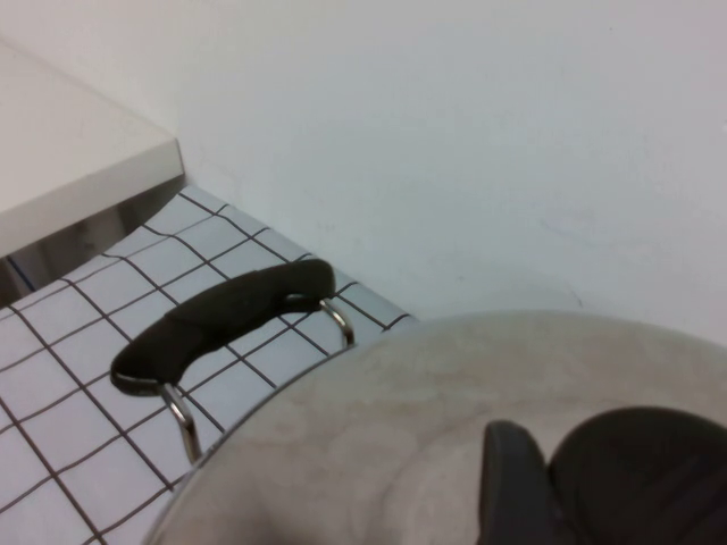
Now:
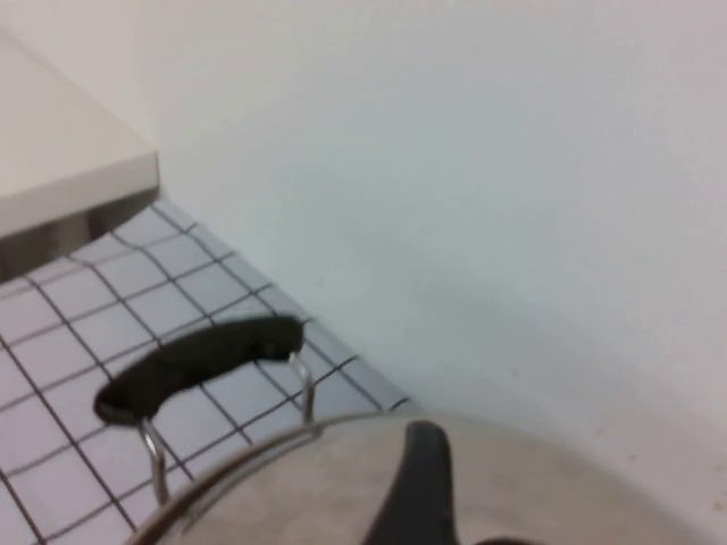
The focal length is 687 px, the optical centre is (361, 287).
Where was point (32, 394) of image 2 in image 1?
[77, 390]
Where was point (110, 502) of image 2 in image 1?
[165, 488]
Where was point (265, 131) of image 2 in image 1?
[279, 91]
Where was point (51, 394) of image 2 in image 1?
[96, 387]
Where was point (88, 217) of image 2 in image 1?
[118, 212]
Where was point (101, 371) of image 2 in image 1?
hidden
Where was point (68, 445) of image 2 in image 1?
[117, 436]
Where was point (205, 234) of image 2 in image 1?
[236, 213]
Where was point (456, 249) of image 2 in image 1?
[494, 180]
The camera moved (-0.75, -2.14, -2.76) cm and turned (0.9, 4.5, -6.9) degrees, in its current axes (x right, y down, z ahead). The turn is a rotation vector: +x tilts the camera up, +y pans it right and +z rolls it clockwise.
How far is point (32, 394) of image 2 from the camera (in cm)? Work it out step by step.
Match in image 1: (77, 390)
Lens distortion: small
Without the rotation = (77, 390) rotated by (-0.9, -4.5, 6.9) degrees = (-1, 365)
Disparity in x = -1 − 32 = -33 px
Pixels from centre = -1 − 361 = -362 px
Depth = (focal length × move right − pixels from centre × move ahead) ÷ disparity = (687 × (-0.75) − (-362) × (-2.76)) ÷ (-33) = (-515.25 − 999.12) ÷ (-33) = -1514.37 ÷ (-33) = 45.9 cm
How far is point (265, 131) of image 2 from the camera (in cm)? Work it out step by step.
Match in image 1: (279, 91)
Lens distortion: small
Without the rotation = (279, 91) rotated by (-0.9, -4.5, 6.9) degrees = (248, 89)
Disparity in y = 89 − 131 = -42 px
Pixels from centre = 89 − 287 = -198 px
Depth = (focal length × move down − pixels from centre × move ahead) ÷ disparity = (687 × (-2.14) − (-198) × (-2.76)) ÷ (-42) = (-1470.18 − 546.48) ÷ (-42) = -2016.66 ÷ (-42) = 48.0 cm
